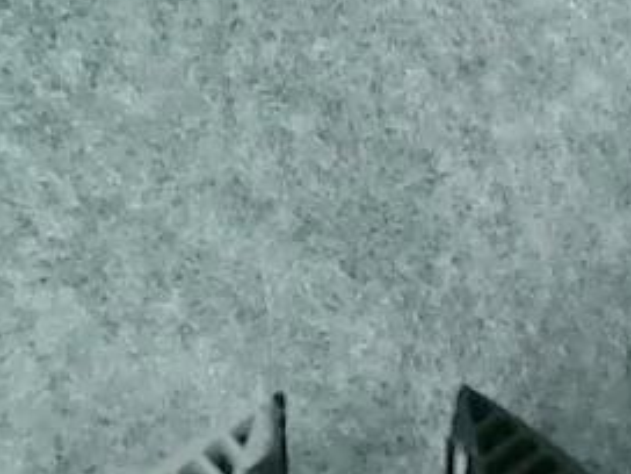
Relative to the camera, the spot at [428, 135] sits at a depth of 17.1 centimetres.
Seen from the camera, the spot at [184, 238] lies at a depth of 16.7 centimetres.
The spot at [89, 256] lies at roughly 16.7 centimetres from the camera.
